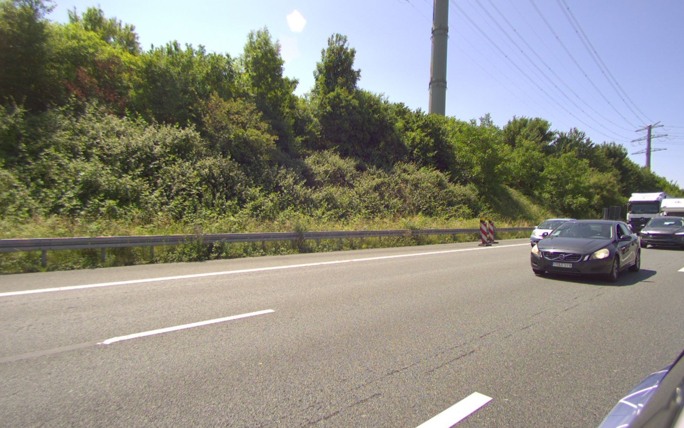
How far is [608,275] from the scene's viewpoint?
9.12m

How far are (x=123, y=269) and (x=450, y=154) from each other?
32564mm

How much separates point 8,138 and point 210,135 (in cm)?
858

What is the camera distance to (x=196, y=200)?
1576cm

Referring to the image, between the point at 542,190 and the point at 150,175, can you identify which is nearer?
the point at 150,175

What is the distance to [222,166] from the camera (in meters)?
18.1

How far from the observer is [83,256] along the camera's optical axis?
1066cm

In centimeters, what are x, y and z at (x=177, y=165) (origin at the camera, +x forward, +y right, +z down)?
(1676, -745, -211)

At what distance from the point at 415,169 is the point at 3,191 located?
25.1m

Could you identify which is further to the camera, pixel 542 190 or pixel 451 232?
pixel 542 190

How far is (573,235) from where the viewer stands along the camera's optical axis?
33.1ft

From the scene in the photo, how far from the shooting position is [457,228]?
23331 millimetres

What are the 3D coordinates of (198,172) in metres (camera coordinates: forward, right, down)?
(16.90, -6.54, -1.79)

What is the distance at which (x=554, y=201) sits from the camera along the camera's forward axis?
4741 cm

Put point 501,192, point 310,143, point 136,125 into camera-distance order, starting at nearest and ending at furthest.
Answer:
1. point 136,125
2. point 310,143
3. point 501,192

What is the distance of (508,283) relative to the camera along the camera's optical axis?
27.7 feet

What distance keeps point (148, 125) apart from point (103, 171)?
5.65 metres

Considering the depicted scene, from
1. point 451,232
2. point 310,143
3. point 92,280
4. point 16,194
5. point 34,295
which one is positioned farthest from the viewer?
point 310,143

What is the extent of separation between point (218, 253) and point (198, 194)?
5.15 meters

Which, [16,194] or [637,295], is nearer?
[637,295]

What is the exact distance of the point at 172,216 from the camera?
46.8 ft

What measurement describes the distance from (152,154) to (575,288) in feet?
53.1

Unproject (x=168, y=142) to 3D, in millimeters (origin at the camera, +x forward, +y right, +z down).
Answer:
(17342, -8133, -3187)
